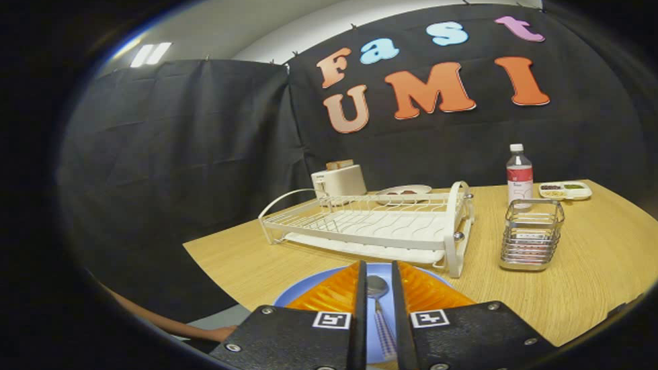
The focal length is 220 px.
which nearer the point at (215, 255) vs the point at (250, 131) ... the point at (215, 255)
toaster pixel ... (339, 178)
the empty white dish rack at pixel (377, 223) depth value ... 50.3 centimeters
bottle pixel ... (519, 174)
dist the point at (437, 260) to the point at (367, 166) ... 78.8 centimeters
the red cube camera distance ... not in the image
